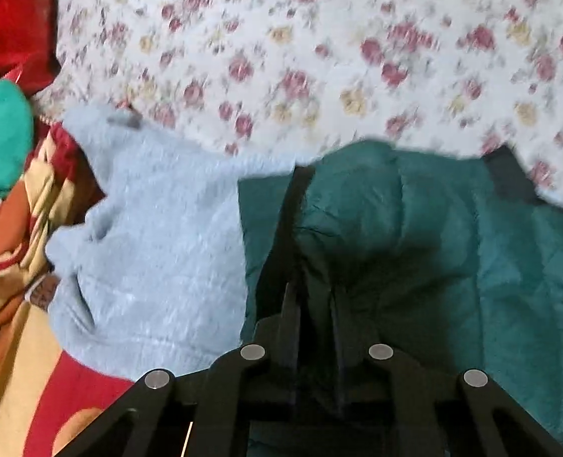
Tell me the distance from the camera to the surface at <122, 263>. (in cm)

23.6 cm.

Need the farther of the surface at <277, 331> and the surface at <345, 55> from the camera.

The surface at <345, 55>, by depth.

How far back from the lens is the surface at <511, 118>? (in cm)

Around 21.7 cm.

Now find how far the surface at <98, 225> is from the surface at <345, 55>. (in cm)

About 27.7 cm apart.

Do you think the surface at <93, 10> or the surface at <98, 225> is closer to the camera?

The surface at <98, 225> is the nearer one.

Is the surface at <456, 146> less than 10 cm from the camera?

no

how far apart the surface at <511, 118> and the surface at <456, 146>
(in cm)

About 6.7 cm apart.

